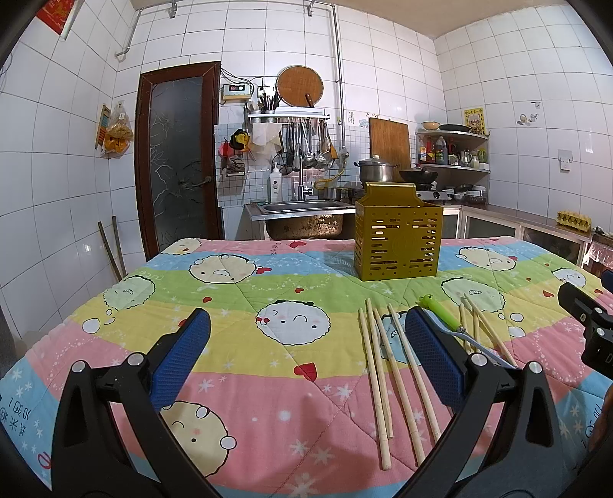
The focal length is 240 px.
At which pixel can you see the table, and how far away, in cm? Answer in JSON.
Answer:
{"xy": [127, 330], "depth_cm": 23.1}

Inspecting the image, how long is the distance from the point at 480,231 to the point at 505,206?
598mm

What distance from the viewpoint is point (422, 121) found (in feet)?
6.29

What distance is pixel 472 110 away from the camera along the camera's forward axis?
5.418 ft

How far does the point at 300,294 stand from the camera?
0.36 meters

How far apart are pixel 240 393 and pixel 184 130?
173.9cm

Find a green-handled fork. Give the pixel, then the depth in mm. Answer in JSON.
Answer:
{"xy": [440, 312], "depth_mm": 265}

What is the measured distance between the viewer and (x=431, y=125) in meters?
1.76

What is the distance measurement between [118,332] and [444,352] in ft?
1.13

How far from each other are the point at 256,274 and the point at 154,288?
190 millimetres

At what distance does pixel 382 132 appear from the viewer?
1.80 meters

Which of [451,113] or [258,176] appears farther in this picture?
[451,113]

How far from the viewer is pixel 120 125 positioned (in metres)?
1.04

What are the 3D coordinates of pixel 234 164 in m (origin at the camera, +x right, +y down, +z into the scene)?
(-0.453, -0.498, 1.388)

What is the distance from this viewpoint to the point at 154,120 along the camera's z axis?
1.29 metres

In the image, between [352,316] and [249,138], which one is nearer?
[352,316]

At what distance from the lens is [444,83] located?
1.85m

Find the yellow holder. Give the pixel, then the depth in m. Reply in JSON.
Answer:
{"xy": [398, 241], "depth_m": 0.383}

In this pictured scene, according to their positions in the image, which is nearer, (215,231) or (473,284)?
(473,284)

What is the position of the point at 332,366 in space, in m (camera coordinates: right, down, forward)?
(0.026, 0.120, 0.210)
